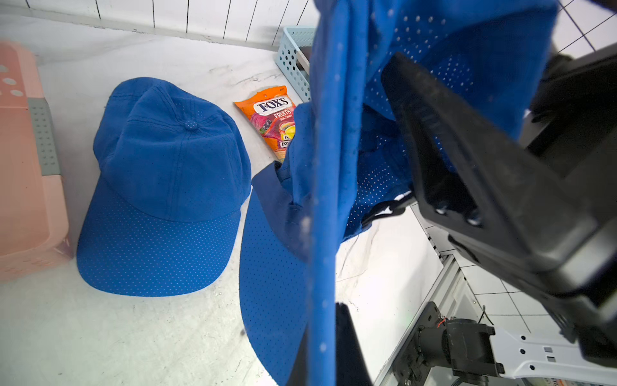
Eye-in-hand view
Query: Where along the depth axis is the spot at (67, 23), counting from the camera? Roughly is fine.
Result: Approx. 31 cm
